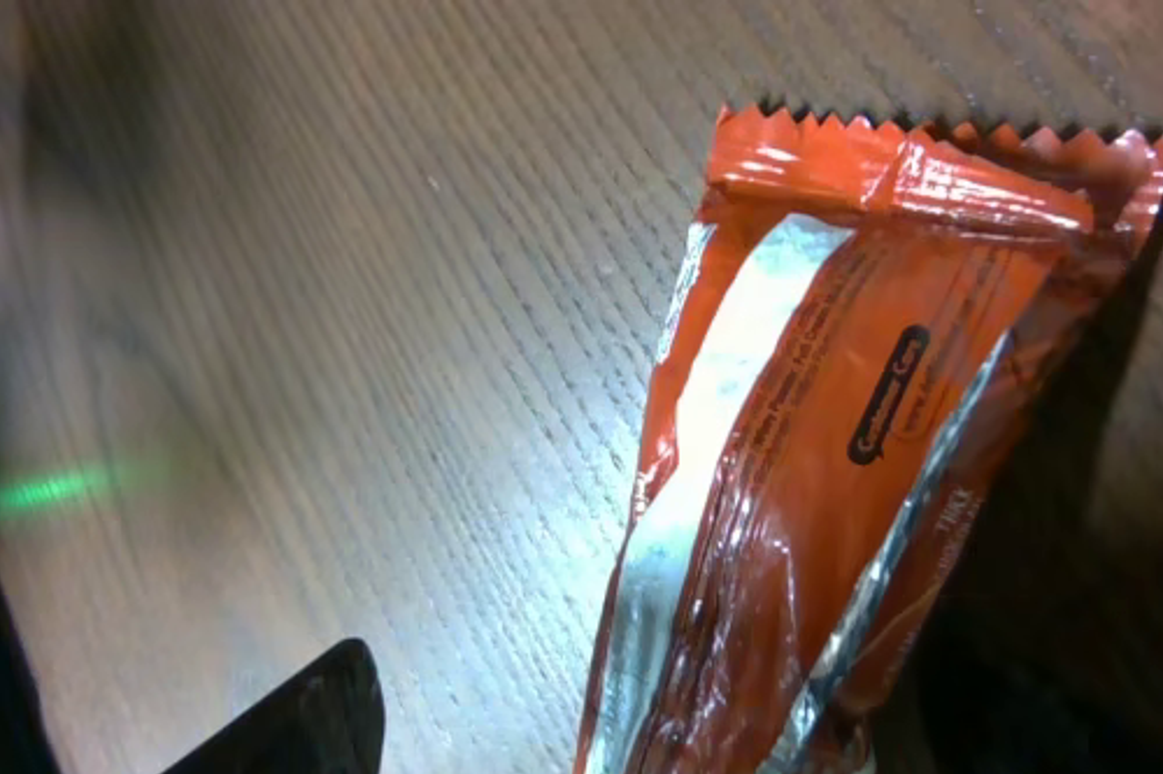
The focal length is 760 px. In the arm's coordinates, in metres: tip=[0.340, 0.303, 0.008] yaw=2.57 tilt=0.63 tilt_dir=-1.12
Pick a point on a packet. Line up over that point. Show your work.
Packet: at (908, 256)
Spot straight below the gripper: (633, 692)
Error right in the image ~ 0.030 m
Error up in the image ~ 0.054 m
Image right, in the arm's axes = (cos(yaw), sin(yaw)) = (cos(2.57), sin(2.57)) = (-0.841, 0.541)
Image up, in the arm's axes = (-sin(yaw), cos(yaw)) = (-0.541, -0.841)
Move = error right * image right + error up * image up = 0.030 * (-0.841, 0.541) + 0.054 * (-0.541, -0.841) = (-0.054, -0.029) m
Target = tip + move = (0.340, 0.303) + (-0.054, -0.029) = (0.286, 0.274) m
Distance to move = sqrt((-0.054)**2 + (-0.029)**2) = 0.061 m
Lined up before the move (within 0.02 m)? 0.061 >= 0.02, so no
